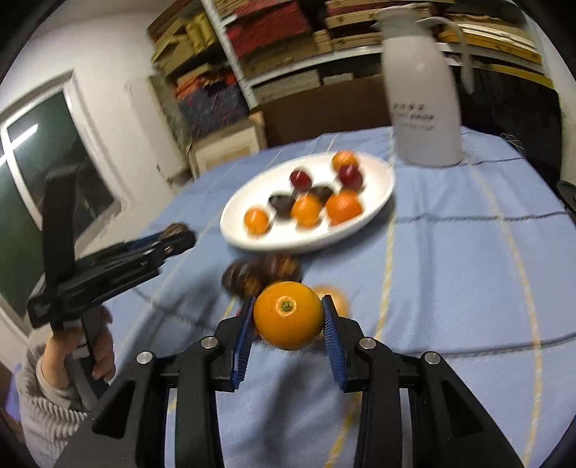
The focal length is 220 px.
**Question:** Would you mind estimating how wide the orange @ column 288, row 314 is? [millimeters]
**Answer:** Roughly 32 millimeters

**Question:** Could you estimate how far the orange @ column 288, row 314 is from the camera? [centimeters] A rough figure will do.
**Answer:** Roughly 9 centimeters

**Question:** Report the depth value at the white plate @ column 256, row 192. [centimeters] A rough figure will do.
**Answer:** Roughly 39 centimeters

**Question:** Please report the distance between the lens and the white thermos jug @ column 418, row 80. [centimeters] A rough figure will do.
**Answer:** Roughly 23 centimeters

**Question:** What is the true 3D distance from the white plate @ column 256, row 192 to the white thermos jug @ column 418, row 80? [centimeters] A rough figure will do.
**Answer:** Roughly 35 centimeters

